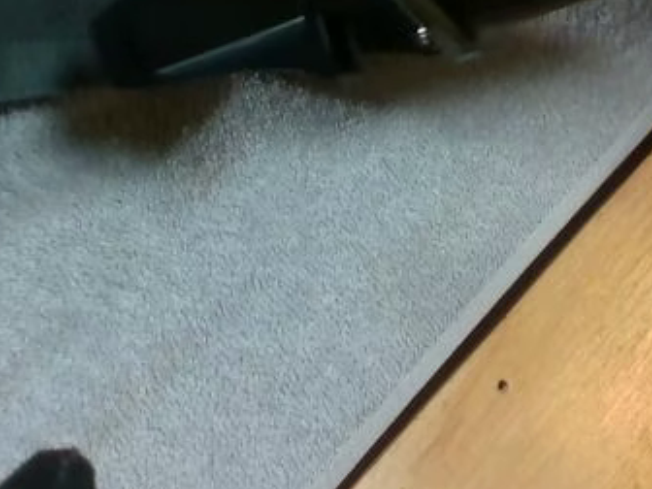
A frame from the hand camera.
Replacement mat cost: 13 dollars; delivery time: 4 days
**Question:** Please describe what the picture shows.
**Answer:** The picture shows a close view of a fuzzy, light grey surface with a straight edge beside a light brown wooden surface, with dark objects at the top and in the lower left corner.

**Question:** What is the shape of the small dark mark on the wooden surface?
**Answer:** The small dark mark is roughly round.

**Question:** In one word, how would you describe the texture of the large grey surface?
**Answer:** Fuzzy

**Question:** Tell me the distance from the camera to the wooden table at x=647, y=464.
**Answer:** approximately 40.9 centimetres

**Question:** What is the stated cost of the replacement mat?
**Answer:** The replacement mat costs 13 dollars.

